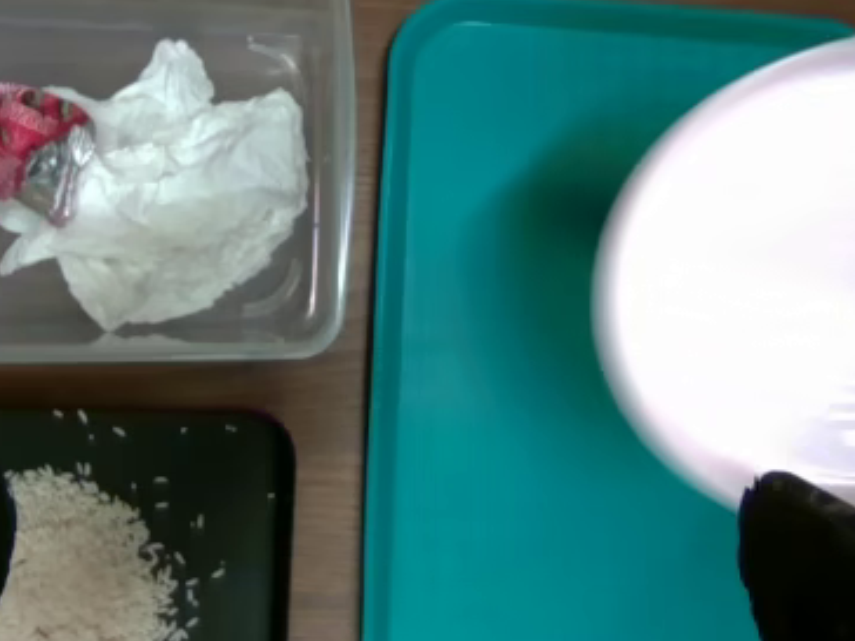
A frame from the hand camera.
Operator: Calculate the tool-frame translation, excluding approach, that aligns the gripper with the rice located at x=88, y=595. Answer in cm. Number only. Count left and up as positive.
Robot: 14.9, -26.4
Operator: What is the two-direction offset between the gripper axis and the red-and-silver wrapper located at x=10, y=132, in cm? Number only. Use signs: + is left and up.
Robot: 17.4, -4.3
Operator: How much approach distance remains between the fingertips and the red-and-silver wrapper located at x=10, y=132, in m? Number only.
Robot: 0.270
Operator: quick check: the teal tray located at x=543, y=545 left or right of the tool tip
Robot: right
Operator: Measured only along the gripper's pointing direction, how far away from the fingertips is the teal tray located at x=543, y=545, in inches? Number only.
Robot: 9.0
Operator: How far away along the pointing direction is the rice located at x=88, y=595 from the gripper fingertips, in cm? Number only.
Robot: 19.4
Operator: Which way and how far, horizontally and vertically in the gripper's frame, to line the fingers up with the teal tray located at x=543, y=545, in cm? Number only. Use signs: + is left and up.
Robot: -8.9, -26.4
